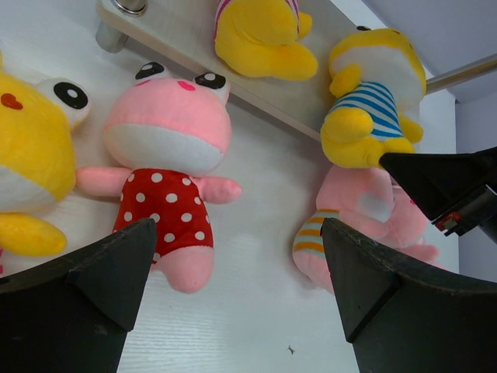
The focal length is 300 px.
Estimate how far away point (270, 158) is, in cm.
39.7
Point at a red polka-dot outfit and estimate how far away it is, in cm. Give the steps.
Location: (165, 196)
Edge pixels: (114, 224), (201, 200)
Size in pixels = √((201 − 114)² + (224 − 200)²) = 90 px
Real size ≈ 7.3 cm
Distance from the camera = focal length × real size ÷ size in pixels = 300 × 7.3 ÷ 90 = 24.3 cm
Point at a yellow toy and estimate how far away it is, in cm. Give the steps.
Location: (377, 71)
Edge pixels: (369, 166), (378, 30)
Size in pixels = √((378 − 369)² + (166 − 30)²) = 136 px
Real size ≈ 14.9 cm
Distance from the camera = focal length × real size ÷ size in pixels = 300 × 14.9 ÷ 136 = 32.9 cm
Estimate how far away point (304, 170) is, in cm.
43.2
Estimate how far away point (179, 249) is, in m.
0.23
